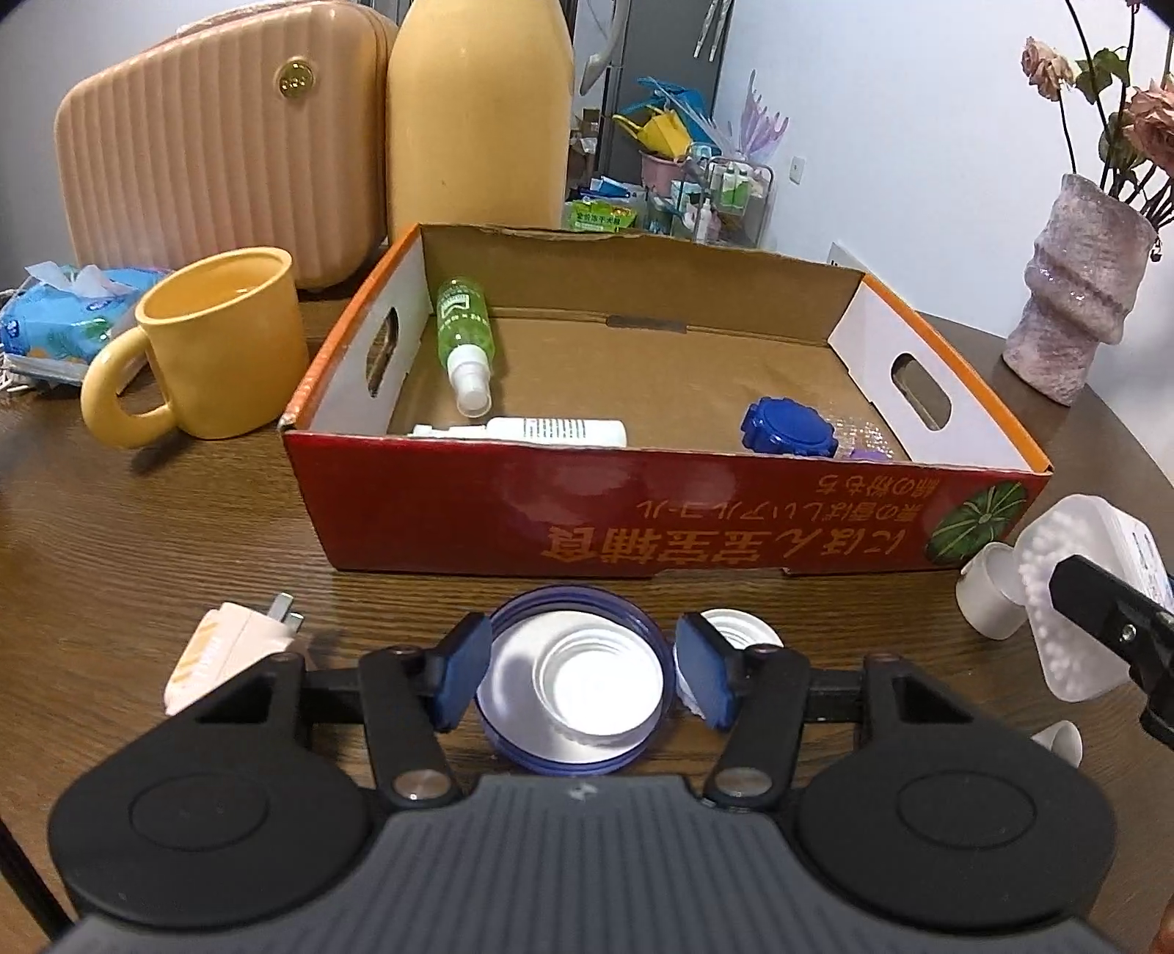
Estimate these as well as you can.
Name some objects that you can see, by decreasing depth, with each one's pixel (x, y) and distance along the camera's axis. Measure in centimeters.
red cardboard box: [673, 340], 36.7 cm
yellow vase: [480, 92], 28.3 cm
green bottle: [467, 348], 28.1 cm
blue plastic cap: [770, 425], 27.5 cm
yellow mug: [221, 336], 21.7 cm
white round lid: [990, 596], 20.1 cm
white round lid: [742, 630], 18.4 cm
white round lid: [571, 687], 16.3 cm
white power adapter: [231, 638], 13.3 cm

